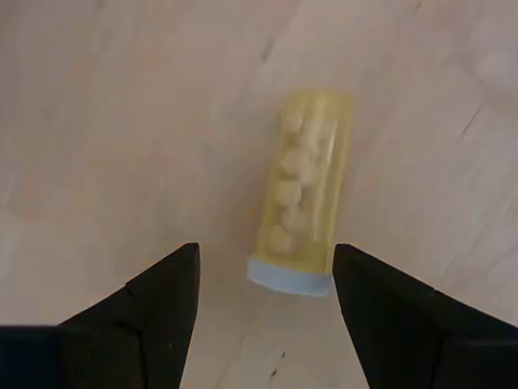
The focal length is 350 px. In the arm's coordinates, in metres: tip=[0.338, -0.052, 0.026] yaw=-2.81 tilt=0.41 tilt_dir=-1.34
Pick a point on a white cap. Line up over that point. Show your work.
White cap: pixel (289, 277)
Going straight down, the gripper lands at: (262, 257)
Gap right in the picture ≈ 0.008 m
Gap up in the picture ≈ -0.006 m
Picture right, in the arm's axes = (cos(yaw), sin(yaw)) = (cos(-2.81), sin(-2.81)) = (-0.946, -0.326)
Picture up, in the arm's axes = (-sin(yaw), cos(yaw)) = (0.326, -0.946)
Move = gap right × picture right + gap up × picture up = 0.008 × (-0.946, -0.326) + (-0.006) × (0.326, -0.946) = (-0.010, 0.003) m
Target = tip + move = (0.338, -0.052) + (-0.010, 0.003) = (0.328, -0.049) m
Length of the move = √((-0.010)² + 0.003²) = 0.010 m
Already lined up (within 0.02 m)? 0.010 < 0.02, so yes
